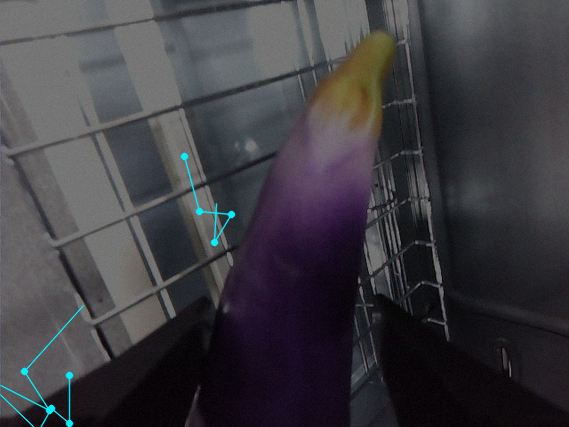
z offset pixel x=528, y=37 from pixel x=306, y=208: 9 centimetres
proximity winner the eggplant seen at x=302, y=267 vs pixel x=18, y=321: the eggplant seen at x=302, y=267
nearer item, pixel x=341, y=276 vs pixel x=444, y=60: pixel x=341, y=276
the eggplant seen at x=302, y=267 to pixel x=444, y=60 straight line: 18 centimetres
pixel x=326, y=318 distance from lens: 11 centimetres
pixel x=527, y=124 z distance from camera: 21 centimetres
